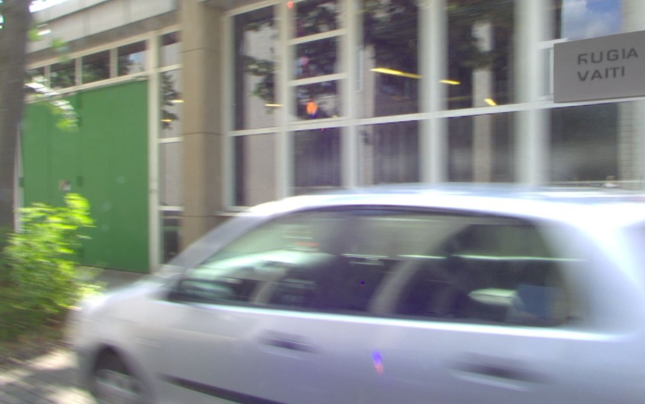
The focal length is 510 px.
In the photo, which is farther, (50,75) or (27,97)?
(50,75)

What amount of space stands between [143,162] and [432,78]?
5685 millimetres

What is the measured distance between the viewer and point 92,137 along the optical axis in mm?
10270

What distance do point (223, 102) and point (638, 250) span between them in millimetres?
7242

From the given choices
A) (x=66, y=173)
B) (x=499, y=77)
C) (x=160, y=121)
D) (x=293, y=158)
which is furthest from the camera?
(x=66, y=173)

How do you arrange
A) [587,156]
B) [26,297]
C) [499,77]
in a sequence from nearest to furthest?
[26,297] < [587,156] < [499,77]

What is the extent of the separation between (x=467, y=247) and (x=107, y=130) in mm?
8973

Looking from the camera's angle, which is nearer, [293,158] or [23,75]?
[23,75]

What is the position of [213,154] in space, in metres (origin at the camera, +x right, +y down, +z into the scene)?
(-1.70, -0.72, 8.02)

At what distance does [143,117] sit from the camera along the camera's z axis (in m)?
9.42

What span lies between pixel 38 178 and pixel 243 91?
19.9ft

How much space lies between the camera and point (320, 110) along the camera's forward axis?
24.4m

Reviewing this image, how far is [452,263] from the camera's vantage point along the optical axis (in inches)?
123

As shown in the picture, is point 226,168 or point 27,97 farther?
point 226,168

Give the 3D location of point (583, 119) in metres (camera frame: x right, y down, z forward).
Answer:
(2.76, -0.84, 5.28)

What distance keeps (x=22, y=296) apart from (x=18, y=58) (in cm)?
237

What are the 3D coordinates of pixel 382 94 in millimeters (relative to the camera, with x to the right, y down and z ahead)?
(2877, -4910, 24014)

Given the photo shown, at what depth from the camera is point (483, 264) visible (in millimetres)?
2824

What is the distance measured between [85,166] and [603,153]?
9.31m

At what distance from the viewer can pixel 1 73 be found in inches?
211

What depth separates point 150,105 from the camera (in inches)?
364

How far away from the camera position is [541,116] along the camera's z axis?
5.53 metres

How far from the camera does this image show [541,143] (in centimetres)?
554
